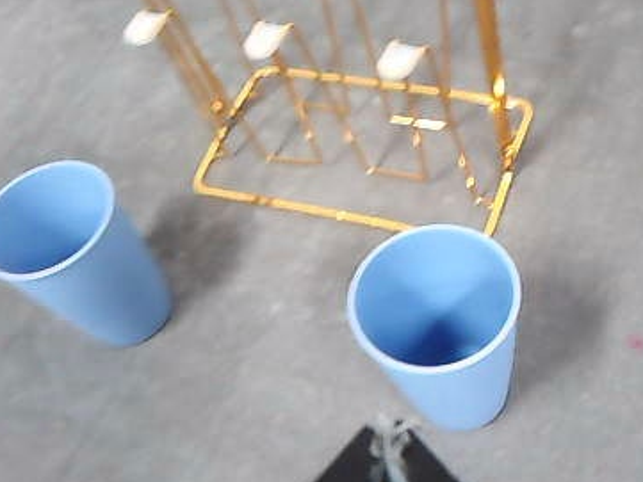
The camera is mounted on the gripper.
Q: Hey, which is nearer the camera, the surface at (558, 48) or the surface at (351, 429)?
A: the surface at (351, 429)
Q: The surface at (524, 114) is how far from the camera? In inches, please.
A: roughly 22.3 inches
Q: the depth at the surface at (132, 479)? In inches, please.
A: roughly 19.1 inches
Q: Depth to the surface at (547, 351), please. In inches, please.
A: roughly 18.2 inches
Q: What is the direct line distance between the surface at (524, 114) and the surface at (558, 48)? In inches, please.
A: roughly 2.6 inches
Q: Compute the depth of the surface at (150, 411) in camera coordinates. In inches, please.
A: roughly 20.0 inches
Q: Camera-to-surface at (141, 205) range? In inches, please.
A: roughly 24.1 inches
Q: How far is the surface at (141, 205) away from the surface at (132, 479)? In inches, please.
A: roughly 8.4 inches
